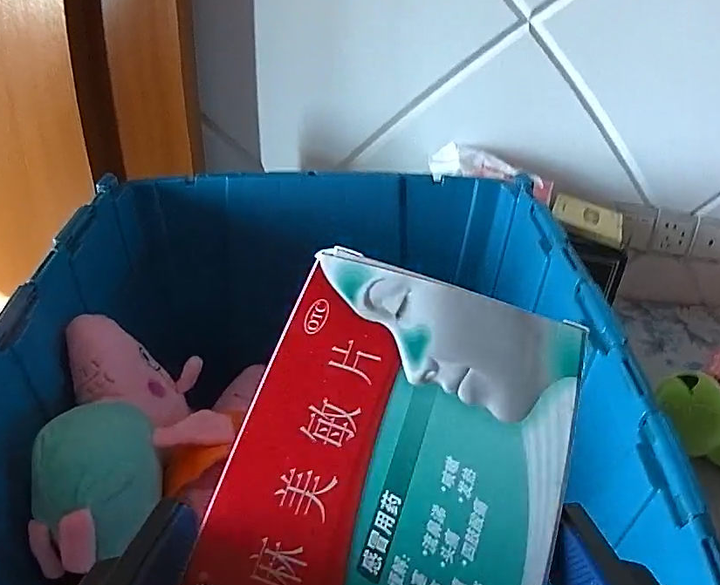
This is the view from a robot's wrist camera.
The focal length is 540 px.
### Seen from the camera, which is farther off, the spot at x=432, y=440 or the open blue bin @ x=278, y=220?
The open blue bin @ x=278, y=220.

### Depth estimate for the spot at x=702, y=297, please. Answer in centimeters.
87.4 cm.

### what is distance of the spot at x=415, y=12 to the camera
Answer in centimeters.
64.1 cm.

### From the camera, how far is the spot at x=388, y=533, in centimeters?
9.5 cm.

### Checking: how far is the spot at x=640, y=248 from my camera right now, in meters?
0.823 m.

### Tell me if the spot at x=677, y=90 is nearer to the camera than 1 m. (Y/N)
Y.

